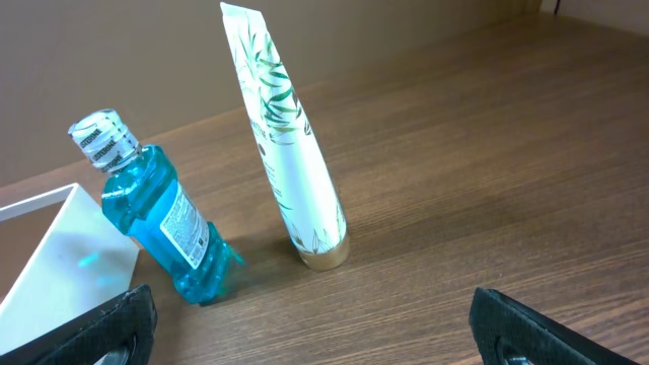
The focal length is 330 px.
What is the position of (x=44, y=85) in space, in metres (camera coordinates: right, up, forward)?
(-0.440, 0.152, 0.516)

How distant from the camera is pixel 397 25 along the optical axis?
1.902ft

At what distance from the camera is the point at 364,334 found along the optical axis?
24.2 cm

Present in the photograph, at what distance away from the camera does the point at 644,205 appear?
0.266 m

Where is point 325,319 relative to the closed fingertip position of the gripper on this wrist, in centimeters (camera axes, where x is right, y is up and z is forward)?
(0.3, -7.4, 16.2)

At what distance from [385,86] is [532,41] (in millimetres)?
252

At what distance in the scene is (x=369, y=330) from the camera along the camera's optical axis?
24.3 cm

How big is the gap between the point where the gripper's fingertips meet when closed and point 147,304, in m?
0.048

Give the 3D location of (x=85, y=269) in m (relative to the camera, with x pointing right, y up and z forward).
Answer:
(-0.199, -0.074, 0.274)

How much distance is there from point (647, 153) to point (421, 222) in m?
0.220

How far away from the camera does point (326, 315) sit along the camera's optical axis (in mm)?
260

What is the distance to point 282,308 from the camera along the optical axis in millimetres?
274

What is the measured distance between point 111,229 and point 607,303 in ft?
1.360

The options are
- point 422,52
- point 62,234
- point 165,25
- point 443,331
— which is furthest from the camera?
point 422,52

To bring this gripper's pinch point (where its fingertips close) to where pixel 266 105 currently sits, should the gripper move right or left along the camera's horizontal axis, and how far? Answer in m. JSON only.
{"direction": "left", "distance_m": 0.033}

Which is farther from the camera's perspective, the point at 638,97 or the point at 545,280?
the point at 638,97

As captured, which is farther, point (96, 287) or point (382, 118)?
point (382, 118)

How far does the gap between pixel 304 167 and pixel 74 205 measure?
0.218 metres

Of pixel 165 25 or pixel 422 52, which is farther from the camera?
pixel 422 52

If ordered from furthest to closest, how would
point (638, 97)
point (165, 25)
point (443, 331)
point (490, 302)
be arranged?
1. point (165, 25)
2. point (638, 97)
3. point (443, 331)
4. point (490, 302)

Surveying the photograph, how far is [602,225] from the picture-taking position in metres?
0.261

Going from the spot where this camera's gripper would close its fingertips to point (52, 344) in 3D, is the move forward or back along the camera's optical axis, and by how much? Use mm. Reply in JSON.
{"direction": "back", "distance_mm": 36}

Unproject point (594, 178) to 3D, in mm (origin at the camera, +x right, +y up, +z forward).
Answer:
(250, 2, 297)

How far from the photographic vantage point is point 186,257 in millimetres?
263

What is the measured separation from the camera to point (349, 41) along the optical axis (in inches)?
22.73

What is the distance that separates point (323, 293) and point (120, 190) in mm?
173

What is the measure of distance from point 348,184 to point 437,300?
16.3 centimetres
